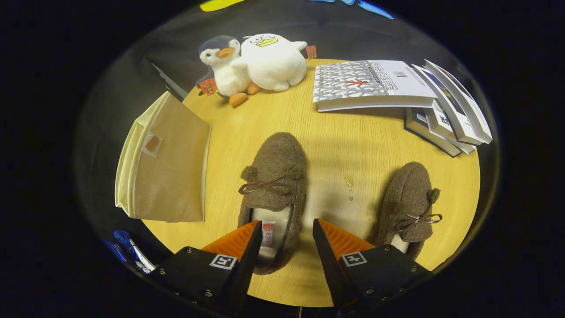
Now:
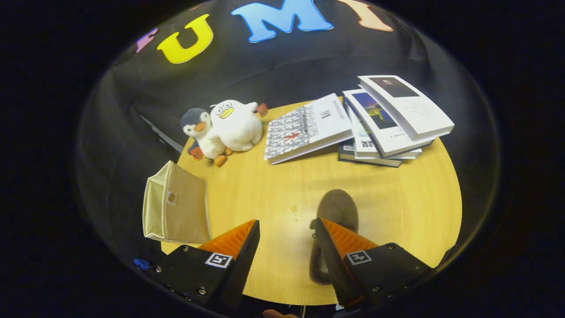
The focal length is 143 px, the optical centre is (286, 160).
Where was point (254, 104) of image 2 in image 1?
[302, 43]
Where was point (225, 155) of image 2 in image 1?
[247, 94]
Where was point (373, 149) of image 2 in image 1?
[450, 128]
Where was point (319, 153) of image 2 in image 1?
[384, 114]
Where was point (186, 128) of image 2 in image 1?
[205, 53]
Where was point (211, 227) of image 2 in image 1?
[206, 196]
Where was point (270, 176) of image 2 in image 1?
[315, 127]
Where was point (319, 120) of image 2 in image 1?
[394, 77]
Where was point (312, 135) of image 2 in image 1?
[390, 88]
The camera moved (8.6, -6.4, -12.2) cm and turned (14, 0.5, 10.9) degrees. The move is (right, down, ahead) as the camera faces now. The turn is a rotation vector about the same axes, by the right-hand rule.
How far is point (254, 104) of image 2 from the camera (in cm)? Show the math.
Same point in image 1: (302, 43)
Lens distortion: too large to triangulate
Estimated depth ≈ 41.1 cm
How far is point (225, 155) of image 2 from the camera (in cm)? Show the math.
Same point in image 1: (247, 94)
Lens distortion: too large to triangulate
Estimated depth ≈ 49.0 cm
